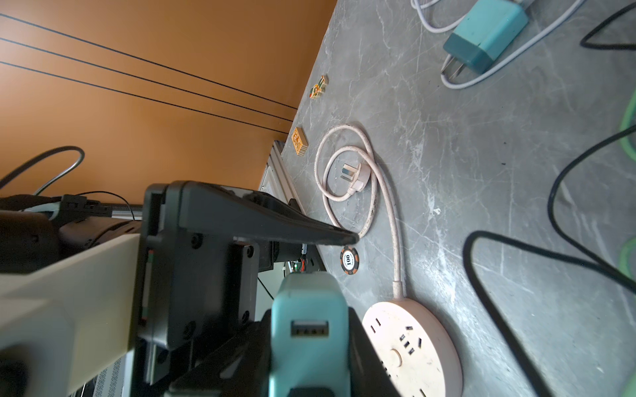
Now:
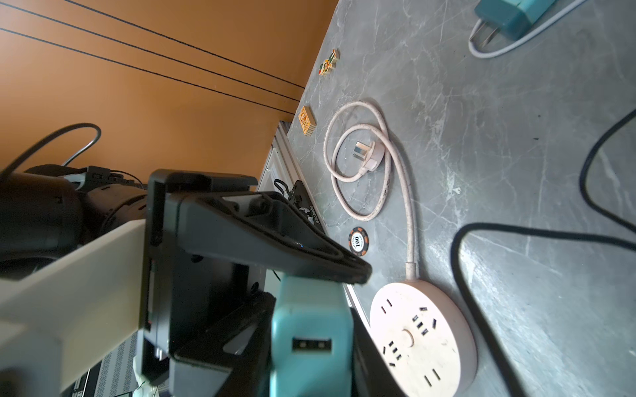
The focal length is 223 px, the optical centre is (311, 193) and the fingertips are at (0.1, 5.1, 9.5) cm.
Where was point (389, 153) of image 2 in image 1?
[375, 174]
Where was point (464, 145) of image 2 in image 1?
[441, 168]
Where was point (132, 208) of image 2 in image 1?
[117, 232]
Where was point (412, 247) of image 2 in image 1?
[398, 266]
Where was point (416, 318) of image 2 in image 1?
[403, 337]
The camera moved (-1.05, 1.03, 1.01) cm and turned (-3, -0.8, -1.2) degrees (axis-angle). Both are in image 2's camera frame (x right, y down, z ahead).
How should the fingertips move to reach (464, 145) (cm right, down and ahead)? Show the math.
Same point in image 1: (441, 168)
Lens distortion: small
Corrected for the turn = (441, 168) rotated by (3, 0.8, 1.2) degrees = (447, 159)
Disparity in x = 447 - 464 = -17 px
Pixels from centre = 447 - 311 = 136 px
Depth = (focal length * move right - pixels from centre * move ahead) / disparity = (223 * (-1.05) - 136 * 1.01) / (-17) = (-234.15 - 137.36) / (-17) = -371.51 / (-17) = 21.9 cm
Right of the camera ≈ 15.1 cm
Down from the camera ≈ -4.4 cm
Offset = (right, down, depth) - fingertips = (15.1, -4.4, 21.9) - (0.1, 5.1, 9.5) = (15.0, -9.5, 12.4) cm
Between the fingers? no
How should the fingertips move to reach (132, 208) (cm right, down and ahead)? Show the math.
Same point in image 1: (117, 232)
Lens distortion: small, but non-square pixels can throw off triangulation
Depth ≈ 15.1 cm
Right of the camera = (x - centre x) * depth / focal length = (132 - 311) * 15.1 / 223 = -12.1 cm
Down from the camera = (y - centre y) * depth / focal length = (208 - 193) * 15.1 / 223 = 1.0 cm
Offset = (right, down, depth) - fingertips = (-12.1, 1.0, 15.1) - (0.1, 5.1, 9.5) = (-12.2, -4.1, 5.6) cm
Between the fingers? no
